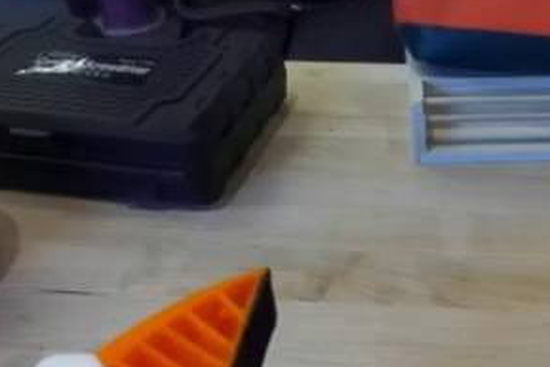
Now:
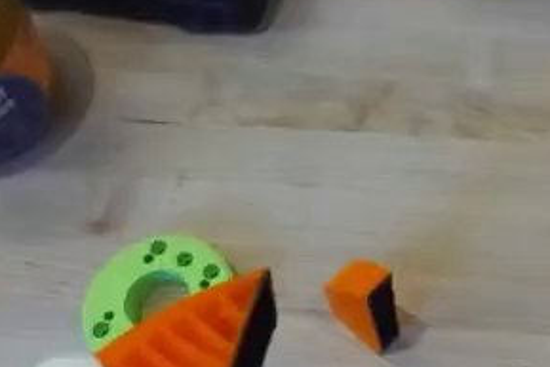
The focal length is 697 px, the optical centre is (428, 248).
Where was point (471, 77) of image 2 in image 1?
[448, 248]
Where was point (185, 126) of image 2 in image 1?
[111, 297]
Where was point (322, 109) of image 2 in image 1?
[276, 279]
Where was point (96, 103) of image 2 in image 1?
[11, 274]
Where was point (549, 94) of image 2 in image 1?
[537, 264]
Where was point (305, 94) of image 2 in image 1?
[258, 264]
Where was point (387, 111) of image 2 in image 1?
[351, 281]
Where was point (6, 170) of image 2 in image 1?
out of view
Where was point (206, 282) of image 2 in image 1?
out of view
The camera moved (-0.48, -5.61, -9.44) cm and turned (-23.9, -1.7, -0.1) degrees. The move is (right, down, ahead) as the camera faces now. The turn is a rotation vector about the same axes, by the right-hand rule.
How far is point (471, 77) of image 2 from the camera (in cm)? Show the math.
Same point in image 1: (448, 248)
Lens distortion: small
With the camera's turn undone = (448, 248) rotated by (23.9, 1.7, 0.1) degrees = (472, -61)
Parallax in y = -61 − 77 = -138 px
Pixels from centre = -61 − 248 = -309 px
Depth = (focal length × move down − pixels from centre × move ahead) / parallax = (697 × (-5.61) − (-309) × (-9.44)) / (-138) = (-3910.17 − 2916.96) / (-138) = -6827.13 / (-138) = 49.5 cm
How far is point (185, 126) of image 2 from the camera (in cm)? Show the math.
Same point in image 1: (111, 297)
Lens distortion: small
With the camera's turn undone = (111, 297) rotated by (23.9, 1.7, 0.1) degrees = (118, -3)
Parallax in y = -3 − 126 = -129 px
Pixels from centre = -3 − 248 = -251 px
Depth = (focal length × move down − pixels from centre × move ahead) / parallax = (697 × (-5.61) − (-251) × (-9.44)) / (-129) = (-3910.17 − 2369.44) / (-129) = -6279.61 / (-129) = 48.7 cm
